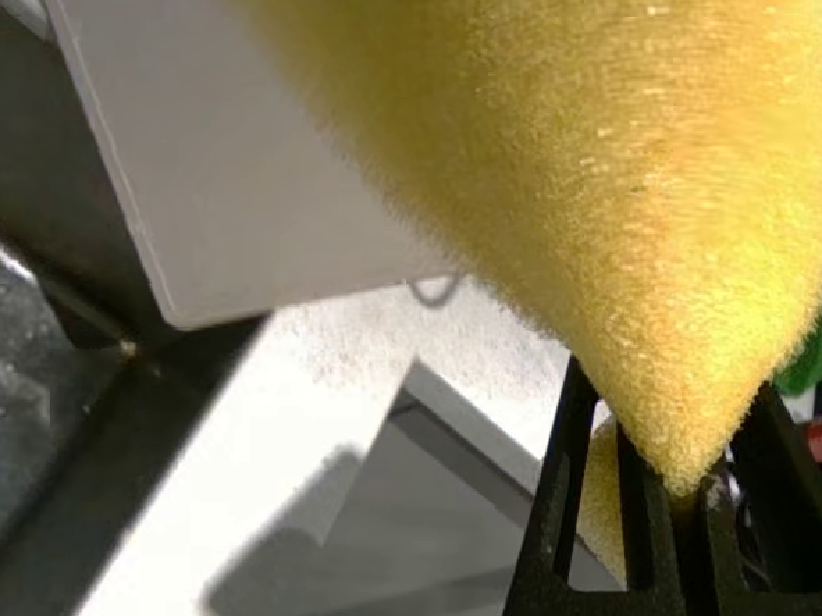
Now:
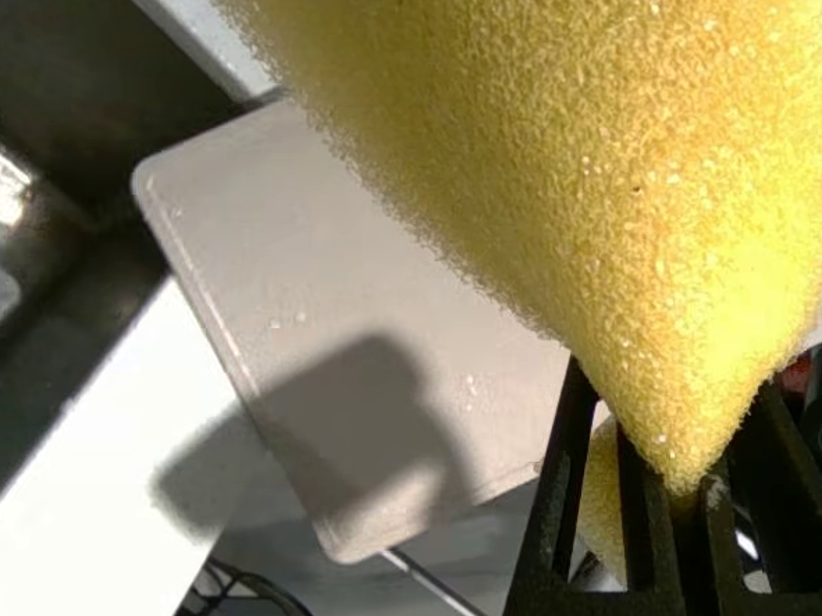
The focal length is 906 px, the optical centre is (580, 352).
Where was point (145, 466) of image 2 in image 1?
[196, 585]
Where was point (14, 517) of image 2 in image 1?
out of view
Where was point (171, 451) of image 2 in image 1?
[218, 569]
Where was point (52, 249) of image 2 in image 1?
[97, 373]
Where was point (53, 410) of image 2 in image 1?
[111, 543]
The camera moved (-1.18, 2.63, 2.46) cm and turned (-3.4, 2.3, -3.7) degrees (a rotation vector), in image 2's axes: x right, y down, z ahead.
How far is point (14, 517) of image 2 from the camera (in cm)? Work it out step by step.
Match in image 1: out of view, so can't triangulate
Depth by eye ≈ 40.4 cm
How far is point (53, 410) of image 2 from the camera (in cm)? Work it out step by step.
Match in image 1: (111, 543)
Lens distortion: small
Without the rotation = (111, 543) rotated by (3.4, -2.3, 3.7) degrees = (59, 459)
Shift in y = 459 − 410 = 49 px
Pixels from centre = 459 − 352 = 107 px
Depth = (focal length × move down − pixels from centre × move ahead) / shift = (906 × 2.63 − 107 × 2.46) / 49 = (2382.78 − 263.22) / 49 = 2119.56 / 49 = 43.3 cm
